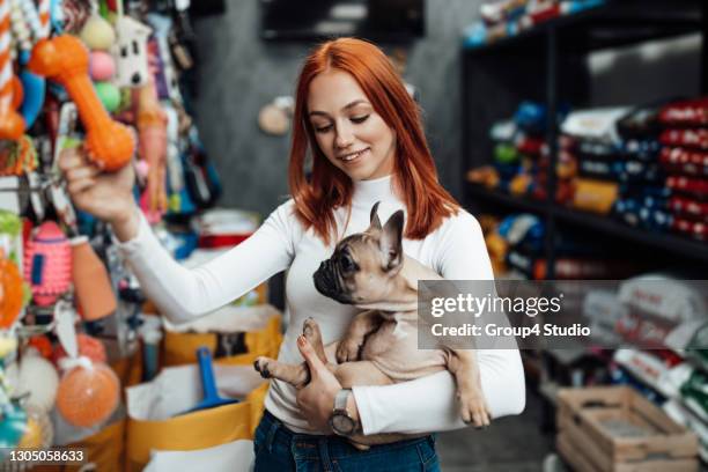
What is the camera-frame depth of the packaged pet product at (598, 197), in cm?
310.4
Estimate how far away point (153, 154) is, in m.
2.14
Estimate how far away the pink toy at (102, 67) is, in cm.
168.7
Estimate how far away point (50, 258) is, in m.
1.45
